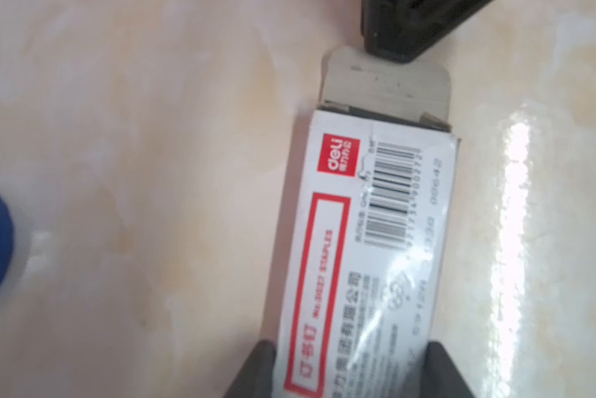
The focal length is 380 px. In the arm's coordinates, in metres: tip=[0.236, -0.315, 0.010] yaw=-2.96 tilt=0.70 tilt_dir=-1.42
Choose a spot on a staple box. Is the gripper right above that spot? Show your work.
Staple box: at (365, 254)
Going straight down, the gripper lands at: (344, 364)
Gap right in the picture ≈ 0.005 m
Gap up in the picture ≈ 0.025 m
Picture right, in the arm's axes = (cos(yaw), sin(yaw)) = (cos(-2.96), sin(-2.96)) = (-0.984, -0.181)
Picture up, in the arm's axes = (-sin(yaw), cos(yaw)) = (0.181, -0.984)
Move = gap right · picture right + gap up · picture up = 0.005 · (-0.984, -0.181) + 0.025 · (0.181, -0.984) = (0.000, -0.026) m
Goal = tip + move = (0.236, -0.315) + (0.000, -0.026) = (0.236, -0.341) m
Length of the move = √(0.000² + (-0.026)²) = 0.026 m
Lined up (within 0.02 m)? 0.026 ≥ 0.02, so no
